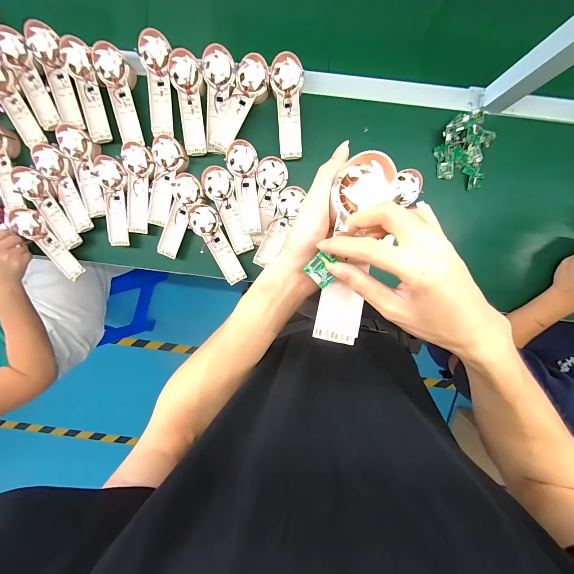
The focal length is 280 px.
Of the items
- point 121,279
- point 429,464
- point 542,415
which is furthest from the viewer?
point 121,279

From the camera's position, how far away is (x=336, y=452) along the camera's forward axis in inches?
8.37

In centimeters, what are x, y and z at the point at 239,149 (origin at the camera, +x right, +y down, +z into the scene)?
(-9.3, -27.0, 54.2)

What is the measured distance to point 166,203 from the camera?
0.583m

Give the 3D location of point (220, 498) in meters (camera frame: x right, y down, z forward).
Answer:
(-0.043, 0.136, 0.178)

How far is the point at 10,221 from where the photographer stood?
591 mm

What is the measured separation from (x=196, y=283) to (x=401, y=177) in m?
1.185

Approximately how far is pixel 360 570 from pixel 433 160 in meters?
0.647

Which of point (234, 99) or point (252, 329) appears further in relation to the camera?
point (234, 99)

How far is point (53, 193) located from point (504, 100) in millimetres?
918

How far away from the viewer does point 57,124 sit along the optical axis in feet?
1.844

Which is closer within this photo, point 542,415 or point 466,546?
point 466,546

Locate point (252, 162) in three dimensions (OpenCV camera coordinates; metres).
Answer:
(-0.069, -0.248, 0.549)

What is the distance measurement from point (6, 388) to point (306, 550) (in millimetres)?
728

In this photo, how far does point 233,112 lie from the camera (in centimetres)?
55.1

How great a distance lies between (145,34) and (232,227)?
379 mm

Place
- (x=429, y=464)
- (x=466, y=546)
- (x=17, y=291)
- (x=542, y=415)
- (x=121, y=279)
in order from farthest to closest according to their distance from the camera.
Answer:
(x=121, y=279) > (x=17, y=291) > (x=542, y=415) > (x=429, y=464) > (x=466, y=546)

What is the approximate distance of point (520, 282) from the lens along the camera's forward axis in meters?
0.627

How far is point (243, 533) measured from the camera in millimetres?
161

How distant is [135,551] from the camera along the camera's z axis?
0.498 feet

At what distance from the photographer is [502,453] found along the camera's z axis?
297mm

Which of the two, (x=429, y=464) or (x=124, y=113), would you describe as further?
(x=124, y=113)

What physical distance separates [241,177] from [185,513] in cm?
53.5
